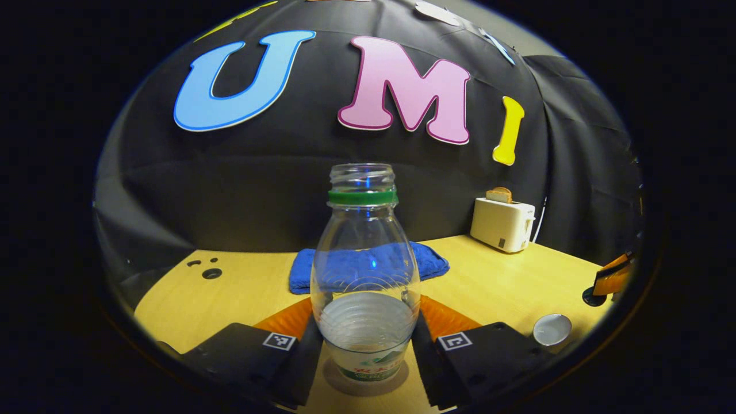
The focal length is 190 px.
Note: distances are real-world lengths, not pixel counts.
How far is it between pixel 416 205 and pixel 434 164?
0.431ft

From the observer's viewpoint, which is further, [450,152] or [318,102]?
[450,152]

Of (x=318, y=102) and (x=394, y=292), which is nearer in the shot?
(x=394, y=292)

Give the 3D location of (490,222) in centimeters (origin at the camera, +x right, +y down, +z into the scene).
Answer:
(40.8, 4.9, 50.9)

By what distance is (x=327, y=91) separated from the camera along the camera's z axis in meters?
0.29

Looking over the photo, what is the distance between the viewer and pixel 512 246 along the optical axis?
42.5 centimetres

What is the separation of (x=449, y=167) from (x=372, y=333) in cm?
48.3

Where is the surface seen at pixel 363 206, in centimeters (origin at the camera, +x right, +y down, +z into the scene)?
(-0.2, -0.2, 8.2)

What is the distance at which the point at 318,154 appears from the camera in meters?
0.34

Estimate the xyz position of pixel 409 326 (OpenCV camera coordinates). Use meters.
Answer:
(0.023, 0.071, 0.078)

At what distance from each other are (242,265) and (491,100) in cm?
90.9

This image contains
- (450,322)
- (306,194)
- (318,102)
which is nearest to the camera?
(450,322)

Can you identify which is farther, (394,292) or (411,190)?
(411,190)

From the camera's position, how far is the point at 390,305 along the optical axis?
0.254 feet

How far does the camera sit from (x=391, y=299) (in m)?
0.08

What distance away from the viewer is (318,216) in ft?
1.32

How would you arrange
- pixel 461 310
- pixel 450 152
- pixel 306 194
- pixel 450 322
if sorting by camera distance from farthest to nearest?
1. pixel 450 152
2. pixel 306 194
3. pixel 461 310
4. pixel 450 322

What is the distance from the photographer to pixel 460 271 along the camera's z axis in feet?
1.23

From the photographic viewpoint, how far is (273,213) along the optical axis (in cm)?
36.9

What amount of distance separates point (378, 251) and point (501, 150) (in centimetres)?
67.3

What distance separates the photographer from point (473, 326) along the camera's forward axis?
6.8 centimetres

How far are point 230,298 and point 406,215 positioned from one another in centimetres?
46.4

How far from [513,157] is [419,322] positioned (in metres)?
0.76
